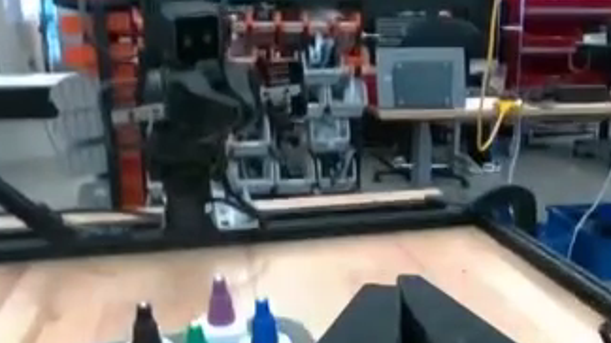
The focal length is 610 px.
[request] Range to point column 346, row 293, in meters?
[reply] 0.595
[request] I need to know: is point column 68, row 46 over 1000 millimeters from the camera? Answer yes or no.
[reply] Yes
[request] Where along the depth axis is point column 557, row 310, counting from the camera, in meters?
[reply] 0.545
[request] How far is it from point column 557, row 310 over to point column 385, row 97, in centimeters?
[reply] 185.3
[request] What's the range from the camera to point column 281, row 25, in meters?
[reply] 2.237
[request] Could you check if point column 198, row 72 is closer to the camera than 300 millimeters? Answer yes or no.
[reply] No
